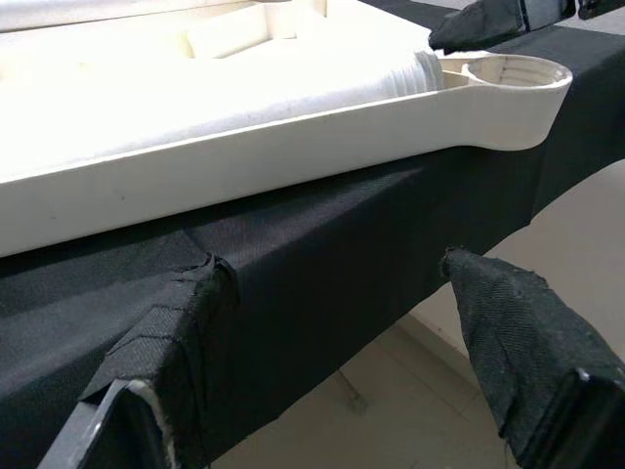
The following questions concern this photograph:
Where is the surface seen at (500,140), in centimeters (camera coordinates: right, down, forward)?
(9.9, -5.0, 20.8)

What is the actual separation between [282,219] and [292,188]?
0.024 m

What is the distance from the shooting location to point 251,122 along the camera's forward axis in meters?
0.178

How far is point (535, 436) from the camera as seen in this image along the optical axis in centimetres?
6.7

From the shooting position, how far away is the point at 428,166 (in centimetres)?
20.6

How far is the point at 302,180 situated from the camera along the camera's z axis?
0.191 m

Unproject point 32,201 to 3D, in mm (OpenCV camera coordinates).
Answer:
(-112, -13, 157)

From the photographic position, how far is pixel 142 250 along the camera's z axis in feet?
0.562

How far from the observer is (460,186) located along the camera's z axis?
0.225m

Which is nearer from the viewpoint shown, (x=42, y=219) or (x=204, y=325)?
(x=204, y=325)

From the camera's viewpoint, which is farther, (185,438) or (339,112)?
(339,112)

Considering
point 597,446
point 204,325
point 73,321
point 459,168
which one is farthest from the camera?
point 459,168

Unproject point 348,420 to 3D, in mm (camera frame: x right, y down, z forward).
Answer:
(70, 381, 806)

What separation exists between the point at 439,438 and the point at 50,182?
832mm

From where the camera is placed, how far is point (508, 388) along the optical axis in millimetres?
74

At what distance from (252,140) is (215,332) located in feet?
0.333

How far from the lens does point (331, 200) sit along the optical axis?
190mm

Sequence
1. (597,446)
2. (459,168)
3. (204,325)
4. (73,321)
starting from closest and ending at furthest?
(597,446) < (204,325) < (73,321) < (459,168)

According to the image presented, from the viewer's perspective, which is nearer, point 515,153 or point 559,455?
point 559,455

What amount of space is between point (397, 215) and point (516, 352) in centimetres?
13.5

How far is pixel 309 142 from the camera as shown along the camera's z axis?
17.8 centimetres

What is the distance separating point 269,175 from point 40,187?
0.091m

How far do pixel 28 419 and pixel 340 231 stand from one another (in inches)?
5.21
